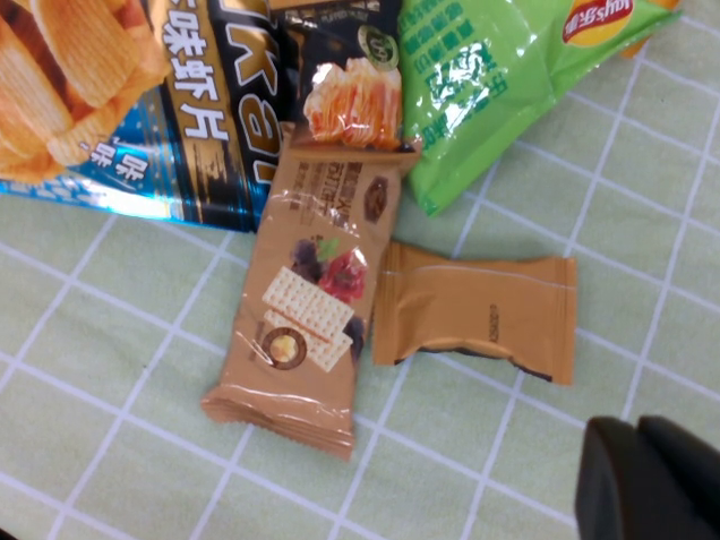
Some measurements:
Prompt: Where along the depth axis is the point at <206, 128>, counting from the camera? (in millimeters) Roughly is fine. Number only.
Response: 283

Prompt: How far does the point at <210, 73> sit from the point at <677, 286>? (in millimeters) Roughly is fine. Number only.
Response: 228

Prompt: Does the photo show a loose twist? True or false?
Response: false

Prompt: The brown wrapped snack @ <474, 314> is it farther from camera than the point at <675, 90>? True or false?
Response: false

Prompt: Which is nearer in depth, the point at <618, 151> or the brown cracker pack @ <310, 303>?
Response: brown cracker pack @ <310, 303>

